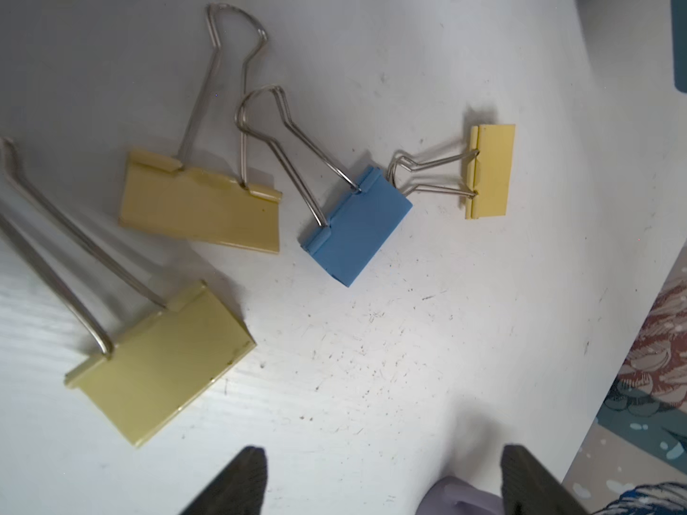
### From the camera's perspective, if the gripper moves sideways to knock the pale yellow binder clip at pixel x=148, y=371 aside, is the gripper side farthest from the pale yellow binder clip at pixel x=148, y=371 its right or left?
right

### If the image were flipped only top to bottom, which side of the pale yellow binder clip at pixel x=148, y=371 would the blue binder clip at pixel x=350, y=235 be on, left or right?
right

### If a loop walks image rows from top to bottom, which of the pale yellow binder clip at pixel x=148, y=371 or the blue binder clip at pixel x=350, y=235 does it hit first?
the blue binder clip

